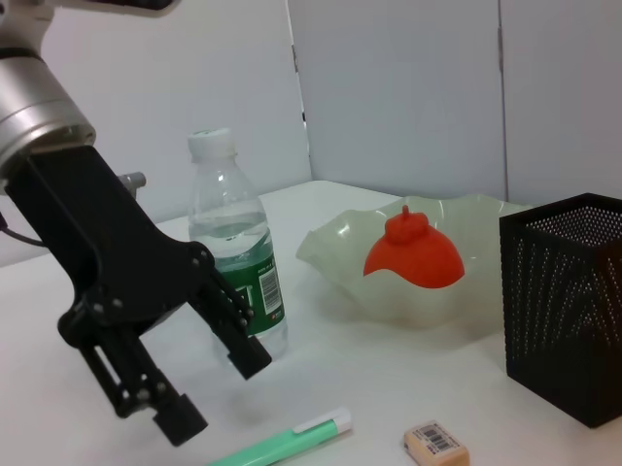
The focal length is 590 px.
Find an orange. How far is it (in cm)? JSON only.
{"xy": [413, 254], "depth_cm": 47.8}
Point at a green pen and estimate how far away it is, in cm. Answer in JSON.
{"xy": [293, 442], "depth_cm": 34.4}
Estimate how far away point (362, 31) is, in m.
0.83
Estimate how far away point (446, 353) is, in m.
0.42
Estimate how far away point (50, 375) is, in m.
0.48
